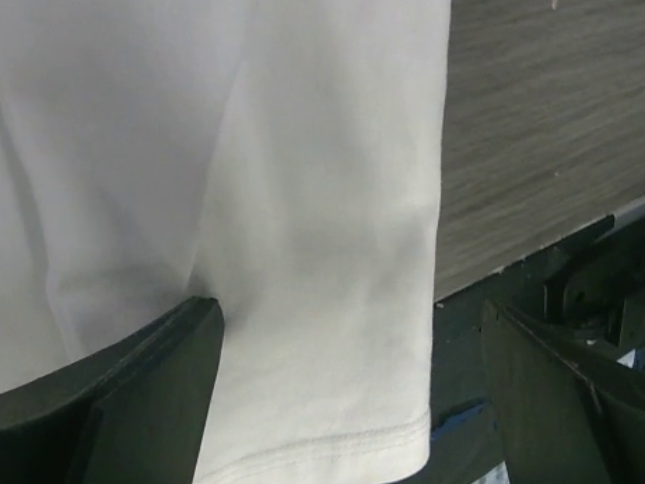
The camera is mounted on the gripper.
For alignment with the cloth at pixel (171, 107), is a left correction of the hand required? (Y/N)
Y
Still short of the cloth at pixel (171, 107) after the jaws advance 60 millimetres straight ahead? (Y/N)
N
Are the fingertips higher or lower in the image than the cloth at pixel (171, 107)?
lower
